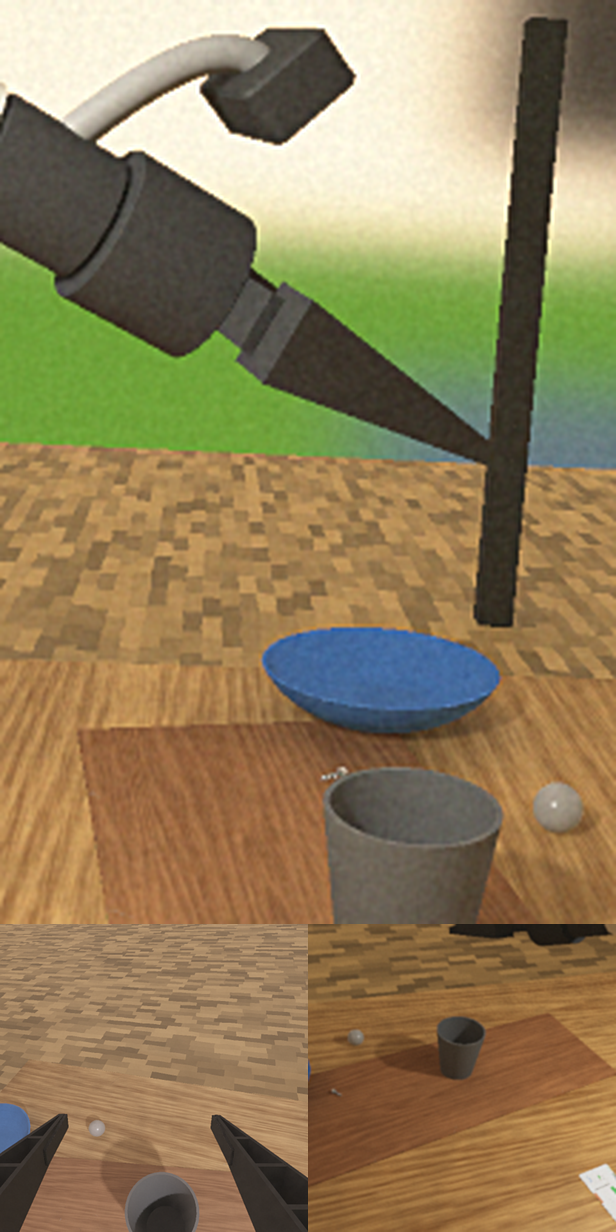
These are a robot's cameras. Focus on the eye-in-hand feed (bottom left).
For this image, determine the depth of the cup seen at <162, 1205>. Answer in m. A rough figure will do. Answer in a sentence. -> The distance from the camera to the cup seen at <162, 1205> is 0.35 m.
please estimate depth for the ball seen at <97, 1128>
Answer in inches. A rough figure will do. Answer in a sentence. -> Looking through the camera, the ball seen at <97, 1128> is about 17 in away.
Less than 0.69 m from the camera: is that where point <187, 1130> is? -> Yes.
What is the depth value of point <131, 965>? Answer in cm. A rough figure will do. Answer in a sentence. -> The depth of point <131, 965> is 243 cm.
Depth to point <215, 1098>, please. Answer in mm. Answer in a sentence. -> The range from the camera to point <215, 1098> is 482 mm.
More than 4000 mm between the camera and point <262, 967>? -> No.
